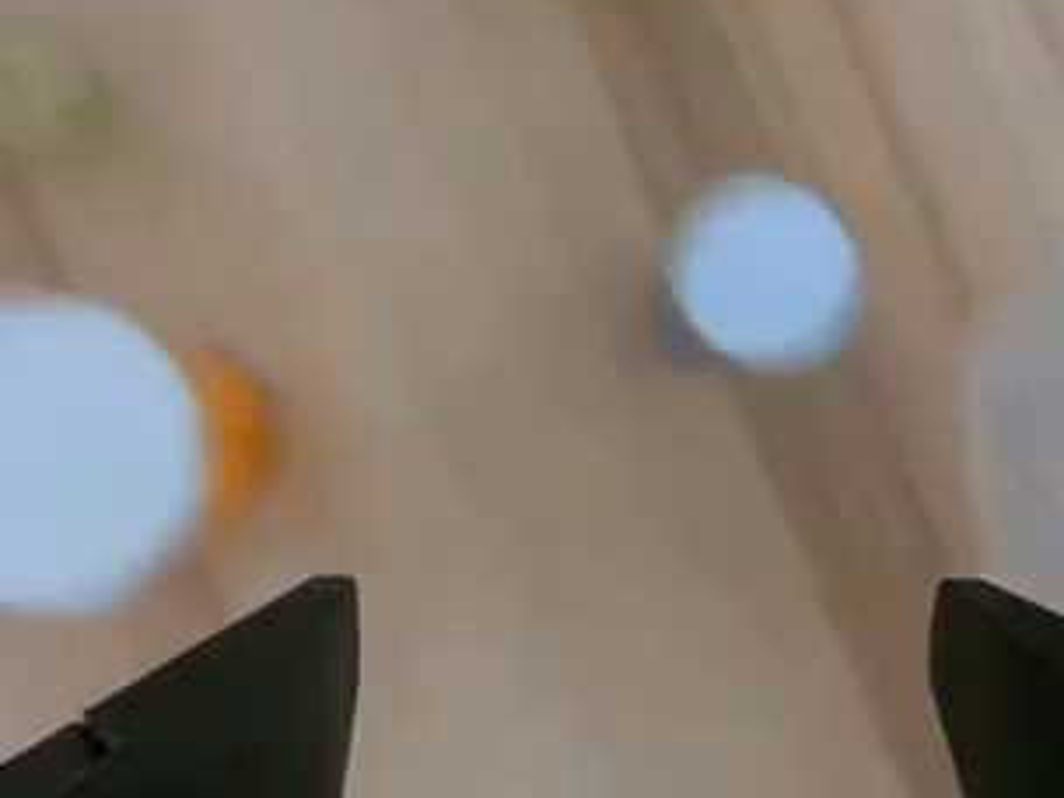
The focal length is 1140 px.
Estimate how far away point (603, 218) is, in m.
0.225
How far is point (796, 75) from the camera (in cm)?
22.6
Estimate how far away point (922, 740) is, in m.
0.226
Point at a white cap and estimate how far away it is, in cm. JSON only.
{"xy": [43, 467], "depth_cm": 15.8}
